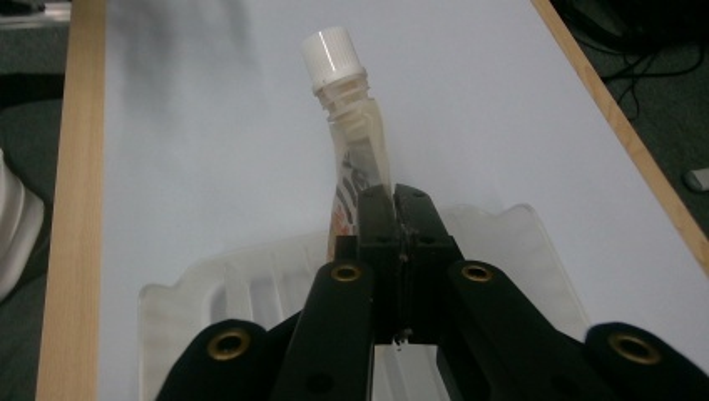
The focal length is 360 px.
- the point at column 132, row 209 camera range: 30.0 centimeters
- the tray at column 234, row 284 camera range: 28.3 centimeters
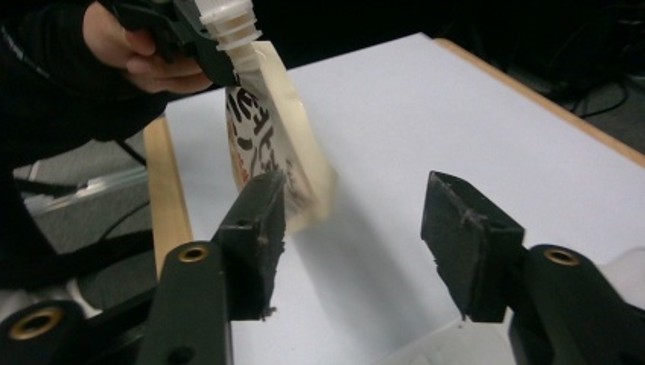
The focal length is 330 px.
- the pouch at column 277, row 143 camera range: 13.0 centimeters
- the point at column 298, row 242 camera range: 34.7 centimeters
